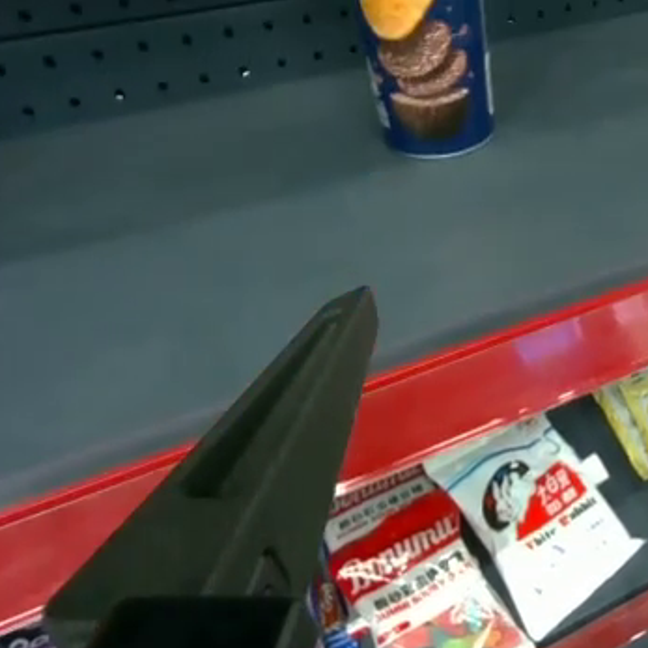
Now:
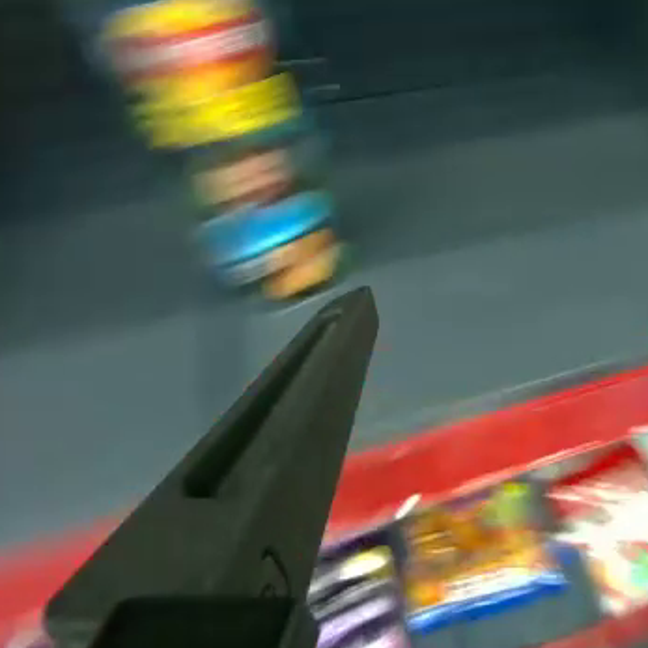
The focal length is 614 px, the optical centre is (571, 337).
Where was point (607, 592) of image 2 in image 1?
out of view
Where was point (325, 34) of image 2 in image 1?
out of view
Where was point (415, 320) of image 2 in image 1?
out of view
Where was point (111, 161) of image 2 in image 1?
out of view
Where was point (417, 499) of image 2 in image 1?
out of view
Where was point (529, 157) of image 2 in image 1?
[124, 146]
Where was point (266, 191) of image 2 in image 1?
out of view
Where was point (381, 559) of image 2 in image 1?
out of view
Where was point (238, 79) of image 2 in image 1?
out of view
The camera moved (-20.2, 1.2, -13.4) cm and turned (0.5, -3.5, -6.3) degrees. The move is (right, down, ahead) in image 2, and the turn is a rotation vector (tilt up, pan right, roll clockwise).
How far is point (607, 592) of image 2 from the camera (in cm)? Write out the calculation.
In image 1: out of view, so can't triangulate
Depth by eye ≈ 66.1 cm
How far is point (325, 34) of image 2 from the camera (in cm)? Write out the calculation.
In image 1: out of view, so can't triangulate
Depth by eye ≈ 46.1 cm
